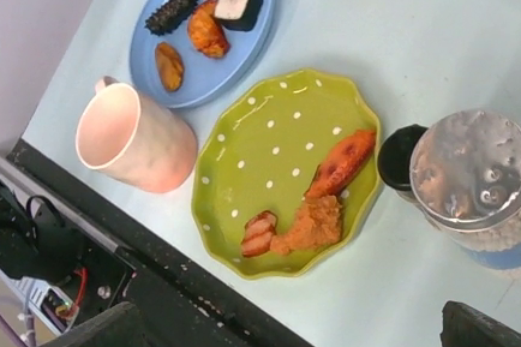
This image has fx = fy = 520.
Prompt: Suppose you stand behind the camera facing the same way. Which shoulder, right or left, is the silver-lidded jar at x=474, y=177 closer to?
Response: right

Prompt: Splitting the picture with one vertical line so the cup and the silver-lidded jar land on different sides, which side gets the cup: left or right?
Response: left

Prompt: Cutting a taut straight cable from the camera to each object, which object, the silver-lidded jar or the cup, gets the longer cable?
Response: the cup

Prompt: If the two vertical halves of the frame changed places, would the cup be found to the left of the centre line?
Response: no

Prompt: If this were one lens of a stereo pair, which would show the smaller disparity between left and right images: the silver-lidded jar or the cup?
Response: the cup

